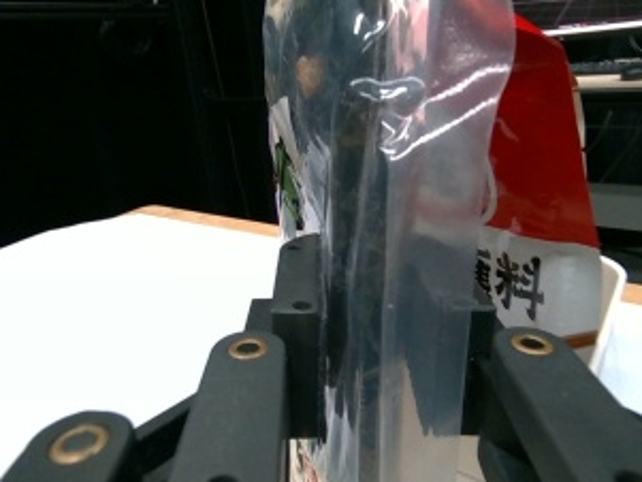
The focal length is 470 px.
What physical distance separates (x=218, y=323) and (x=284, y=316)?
0.330 m

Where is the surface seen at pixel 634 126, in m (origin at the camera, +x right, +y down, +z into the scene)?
(1.131, -0.412, 1.662)

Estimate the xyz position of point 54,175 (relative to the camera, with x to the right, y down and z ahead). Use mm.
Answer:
(-719, -175, 1247)

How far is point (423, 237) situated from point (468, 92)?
0.022 meters

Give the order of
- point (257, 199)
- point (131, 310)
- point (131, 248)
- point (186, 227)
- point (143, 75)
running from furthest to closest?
1. point (257, 199)
2. point (143, 75)
3. point (186, 227)
4. point (131, 248)
5. point (131, 310)

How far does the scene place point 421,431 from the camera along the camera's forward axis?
0.073 m

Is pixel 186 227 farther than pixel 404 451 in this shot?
Yes

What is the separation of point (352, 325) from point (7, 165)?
1.342 meters

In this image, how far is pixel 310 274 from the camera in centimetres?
9.1

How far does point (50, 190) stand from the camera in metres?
1.243

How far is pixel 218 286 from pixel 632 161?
1820mm

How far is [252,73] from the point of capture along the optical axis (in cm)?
146.4

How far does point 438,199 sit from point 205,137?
1.554 meters

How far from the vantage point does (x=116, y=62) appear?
52.39 inches

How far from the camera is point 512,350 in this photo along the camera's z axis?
72mm

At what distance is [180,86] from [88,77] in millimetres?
275

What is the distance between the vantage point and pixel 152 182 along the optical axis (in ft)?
4.959

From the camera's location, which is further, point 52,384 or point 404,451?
point 52,384

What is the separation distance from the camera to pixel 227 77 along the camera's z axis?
1486 millimetres

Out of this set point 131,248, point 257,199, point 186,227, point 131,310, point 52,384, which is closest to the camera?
point 52,384

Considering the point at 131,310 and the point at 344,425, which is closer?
the point at 344,425

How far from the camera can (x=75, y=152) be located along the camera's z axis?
1283mm

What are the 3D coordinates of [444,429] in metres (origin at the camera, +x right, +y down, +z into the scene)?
(0.020, 0.030, 0.074)
